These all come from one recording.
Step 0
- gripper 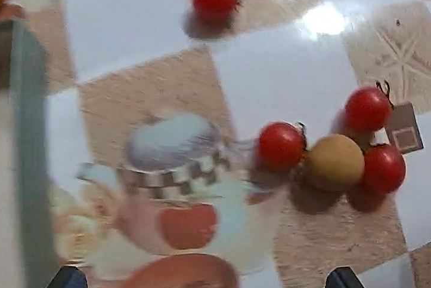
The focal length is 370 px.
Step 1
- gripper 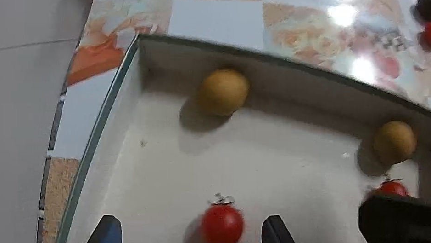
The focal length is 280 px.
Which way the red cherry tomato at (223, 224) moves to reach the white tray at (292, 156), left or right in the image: right.
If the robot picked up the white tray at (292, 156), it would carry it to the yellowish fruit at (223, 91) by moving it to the left in the frame.
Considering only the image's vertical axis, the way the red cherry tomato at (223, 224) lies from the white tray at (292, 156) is down.
